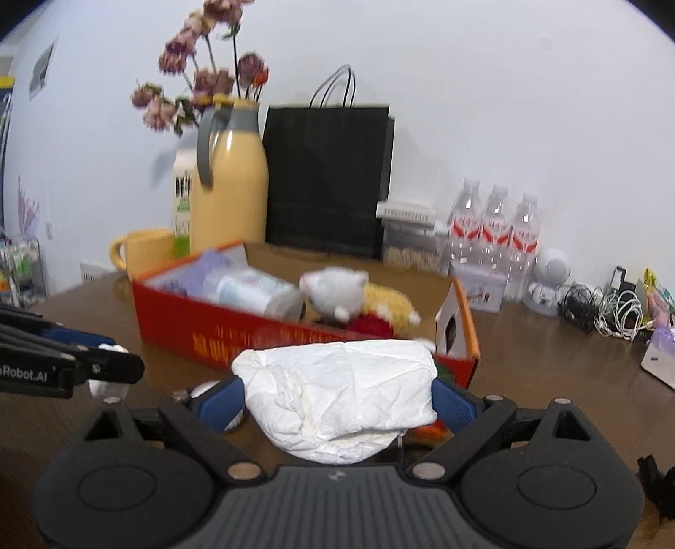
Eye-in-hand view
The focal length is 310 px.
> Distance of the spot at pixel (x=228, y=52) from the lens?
23.0 in.
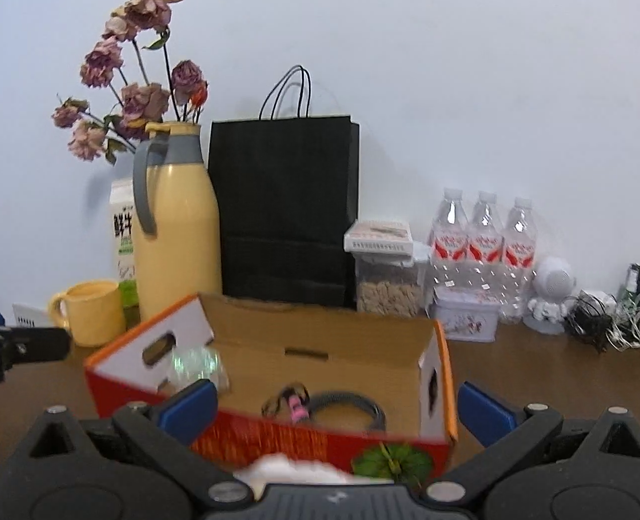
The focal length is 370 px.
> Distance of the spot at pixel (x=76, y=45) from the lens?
29.0 in.
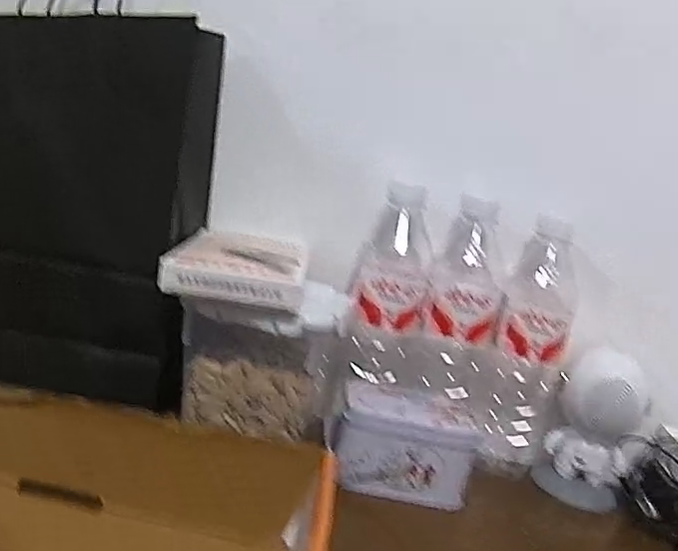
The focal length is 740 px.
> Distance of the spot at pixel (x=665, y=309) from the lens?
25.3 in.
